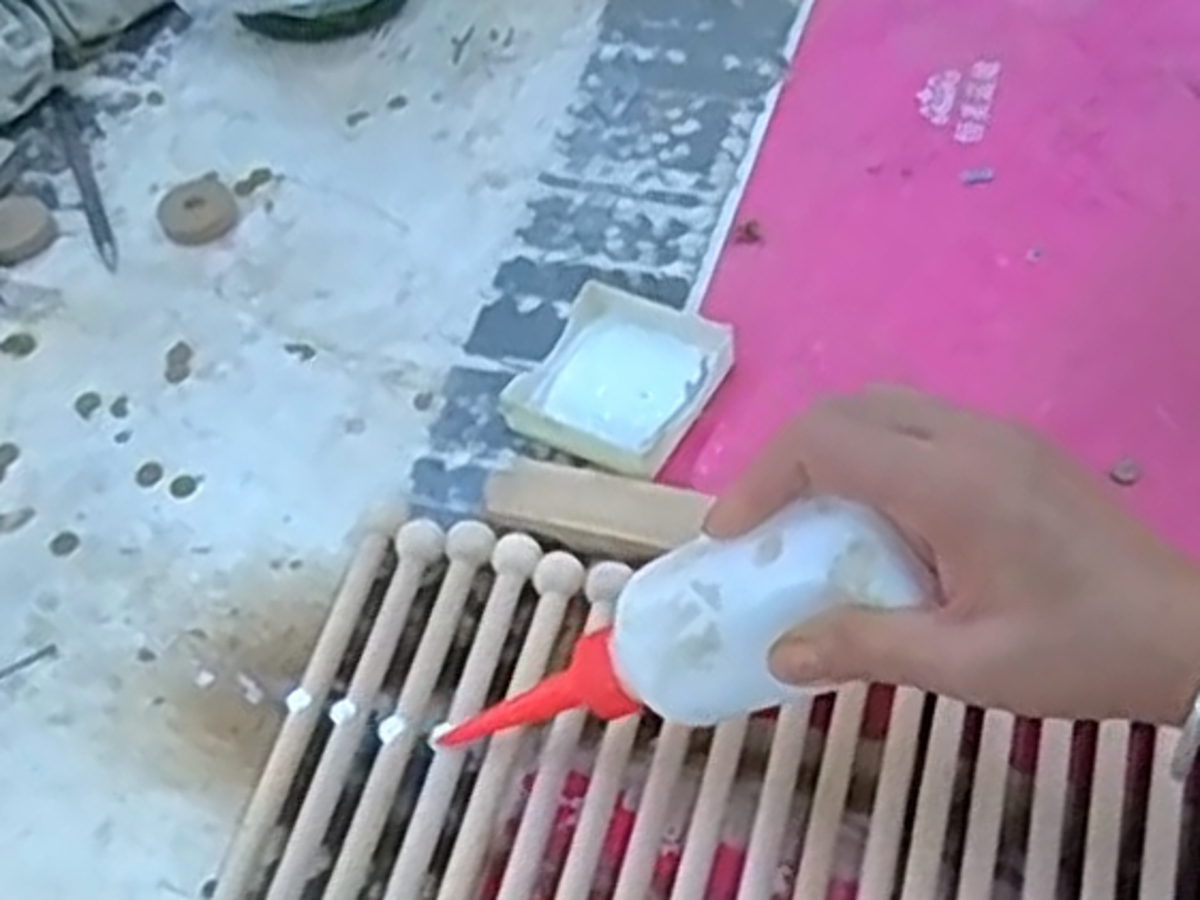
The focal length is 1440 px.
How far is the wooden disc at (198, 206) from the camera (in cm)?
68.3
